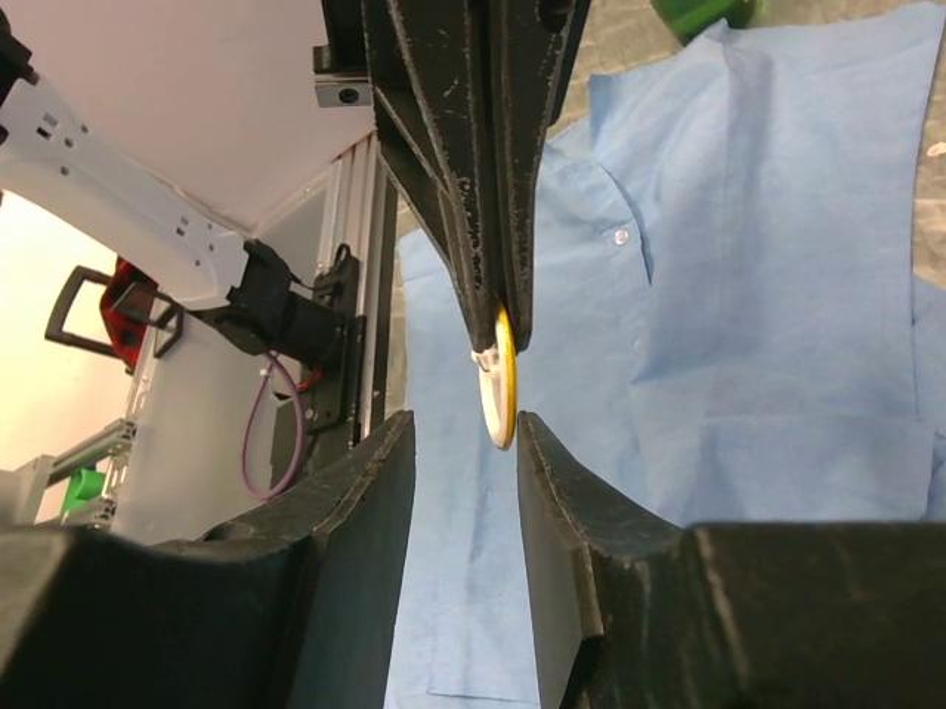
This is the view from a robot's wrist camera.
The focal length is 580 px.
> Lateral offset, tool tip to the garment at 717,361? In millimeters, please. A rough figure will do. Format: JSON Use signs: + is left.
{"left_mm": -138}
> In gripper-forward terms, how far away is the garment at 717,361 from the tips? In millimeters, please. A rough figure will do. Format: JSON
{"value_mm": 127}
